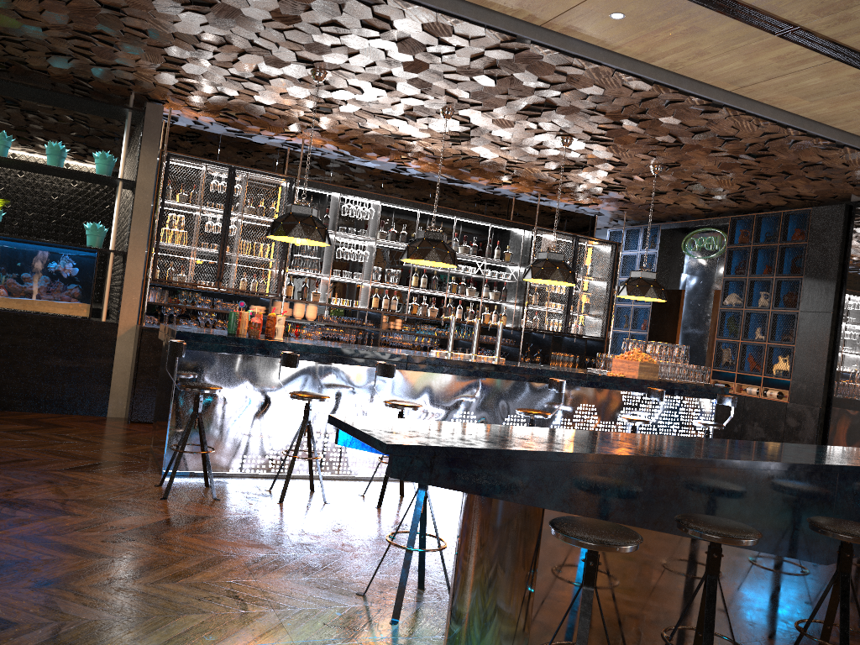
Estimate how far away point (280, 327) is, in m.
6.428
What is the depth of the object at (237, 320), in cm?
643.6
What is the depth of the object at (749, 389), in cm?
991.8
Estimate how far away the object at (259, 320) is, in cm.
662.6
